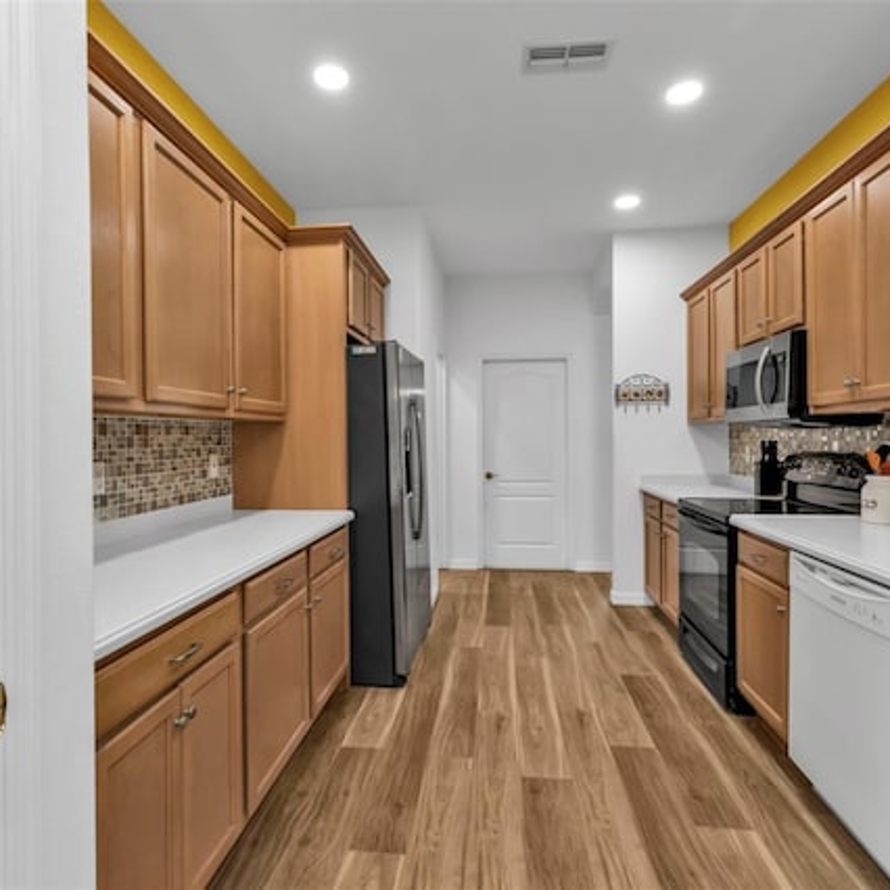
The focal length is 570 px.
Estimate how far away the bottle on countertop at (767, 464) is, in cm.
347.1
